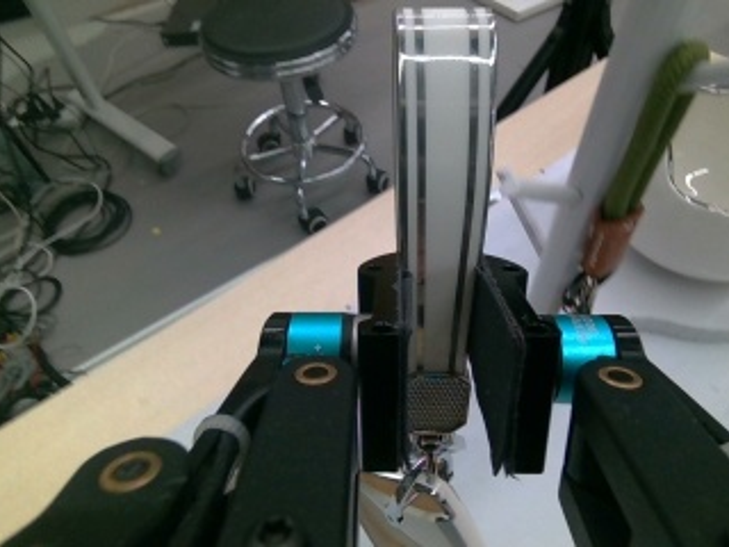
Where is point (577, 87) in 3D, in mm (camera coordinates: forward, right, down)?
(491, 217, -189)

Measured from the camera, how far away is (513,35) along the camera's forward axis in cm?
168.4

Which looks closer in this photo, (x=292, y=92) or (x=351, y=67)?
(x=292, y=92)

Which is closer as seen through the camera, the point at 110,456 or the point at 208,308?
the point at 110,456

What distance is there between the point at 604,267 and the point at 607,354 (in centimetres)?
14.8

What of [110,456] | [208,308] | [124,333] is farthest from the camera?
[124,333]

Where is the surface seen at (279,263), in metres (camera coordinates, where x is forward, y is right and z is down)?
(0.386, -0.065, -0.008)

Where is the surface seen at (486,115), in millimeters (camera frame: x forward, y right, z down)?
(81, 20, -26)

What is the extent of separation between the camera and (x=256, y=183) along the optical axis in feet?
4.390

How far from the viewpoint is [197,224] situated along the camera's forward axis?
1.268m

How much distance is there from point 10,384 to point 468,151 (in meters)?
1.209

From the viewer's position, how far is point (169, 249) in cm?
122.4

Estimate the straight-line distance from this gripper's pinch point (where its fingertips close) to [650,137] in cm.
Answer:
10.7

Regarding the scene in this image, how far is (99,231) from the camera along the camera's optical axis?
126.5cm

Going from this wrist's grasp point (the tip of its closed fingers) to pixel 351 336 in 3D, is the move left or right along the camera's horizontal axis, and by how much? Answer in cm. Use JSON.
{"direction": "left", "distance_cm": 1.8}

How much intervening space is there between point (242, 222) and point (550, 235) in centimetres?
112.0

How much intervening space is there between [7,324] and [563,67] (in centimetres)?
137.3

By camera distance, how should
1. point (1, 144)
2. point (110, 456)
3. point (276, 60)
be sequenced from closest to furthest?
point (110, 456) < point (276, 60) < point (1, 144)

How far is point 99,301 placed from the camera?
1.149 m

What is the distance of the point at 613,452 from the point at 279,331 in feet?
0.180

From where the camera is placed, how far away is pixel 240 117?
1.524 metres

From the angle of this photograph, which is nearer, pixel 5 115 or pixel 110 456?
pixel 110 456

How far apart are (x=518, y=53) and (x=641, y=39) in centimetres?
166.8

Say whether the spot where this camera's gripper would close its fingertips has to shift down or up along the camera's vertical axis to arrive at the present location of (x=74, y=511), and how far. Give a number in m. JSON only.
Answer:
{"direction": "down", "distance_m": 0.017}

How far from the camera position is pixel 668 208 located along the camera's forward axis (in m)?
0.261

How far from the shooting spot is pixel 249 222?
1.257 meters

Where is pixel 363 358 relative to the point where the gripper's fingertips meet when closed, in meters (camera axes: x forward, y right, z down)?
(-0.031, -0.016, 0.007)
